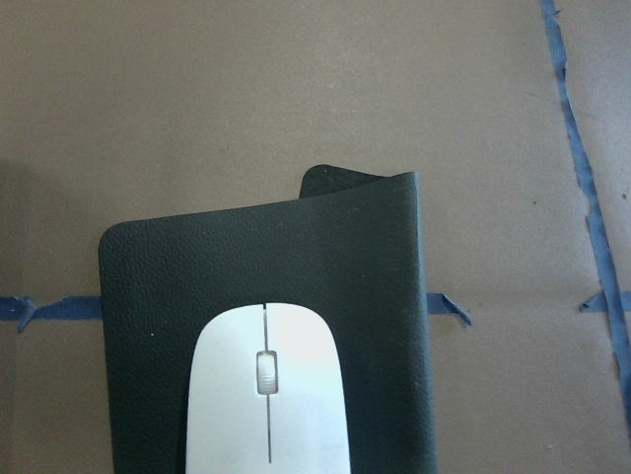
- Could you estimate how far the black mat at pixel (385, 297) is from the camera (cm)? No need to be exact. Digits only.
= 20
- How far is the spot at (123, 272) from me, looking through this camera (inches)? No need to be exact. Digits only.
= 8
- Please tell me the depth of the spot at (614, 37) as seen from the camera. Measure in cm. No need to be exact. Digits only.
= 29
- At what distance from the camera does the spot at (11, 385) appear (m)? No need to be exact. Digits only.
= 0.18
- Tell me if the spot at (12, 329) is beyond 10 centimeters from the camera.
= Yes.
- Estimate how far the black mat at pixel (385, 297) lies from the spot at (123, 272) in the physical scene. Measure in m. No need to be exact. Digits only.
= 0.11
